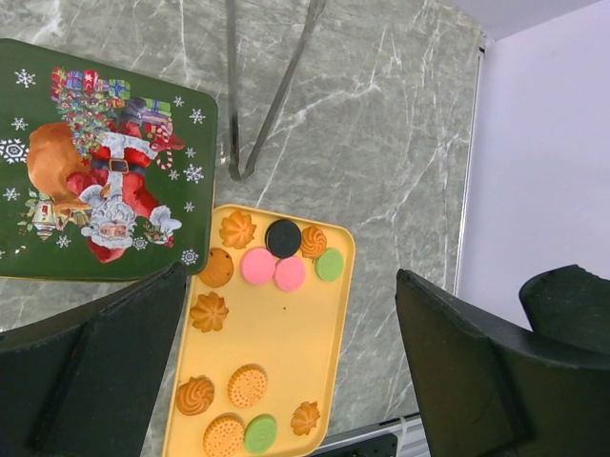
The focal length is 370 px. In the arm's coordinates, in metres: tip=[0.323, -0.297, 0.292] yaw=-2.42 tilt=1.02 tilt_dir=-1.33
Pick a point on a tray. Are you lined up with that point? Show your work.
Tray: pixel (285, 343)
Where the gripper would land if it went straight down: (151, 245)
Gap right in the image: about 0.178 m
Gap up in the image: about -0.132 m
Image right, in the arm's axes = (cos(yaw), sin(yaw)) = (cos(-2.42), sin(-2.42)) = (-0.751, -0.661)
Image up, in the arm's axes = (-sin(yaw), cos(yaw)) = (0.661, -0.751)
Move = gap right * image right + gap up * image up = 0.178 * (-0.751, -0.661) + (-0.132) * (0.661, -0.751) = (-0.221, -0.019) m
Target = tip + move = (0.323, -0.297) + (-0.221, -0.019) = (0.102, -0.316) m
Length of the move = sqrt((-0.221)^2 + (-0.019)^2) = 0.222 m
Lined up (within 0.02 m)? 0.222 >= 0.02, so no
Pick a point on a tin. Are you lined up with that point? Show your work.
Tin: pixel (95, 162)
Where the gripper would land if it went straight down: (151, 245)
Gap right in the image: about -0.043 m
Gap up in the image: about 0.067 m
Image right, in the arm's axes = (cos(yaw), sin(yaw)) = (cos(-2.42), sin(-2.42)) = (-0.751, -0.661)
Image up, in the arm's axes = (-sin(yaw), cos(yaw)) = (0.661, -0.751)
Move = gap right * image right + gap up * image up = -0.043 * (-0.751, -0.661) + 0.067 * (0.661, -0.751) = (0.077, -0.022) m
Target = tip + move = (0.323, -0.297) + (0.077, -0.022) = (0.400, -0.319) m
Length of the move = sqrt(0.077^2 + (-0.022)^2) = 0.080 m
Lined up (within 0.02 m)? 0.080 >= 0.02, so no
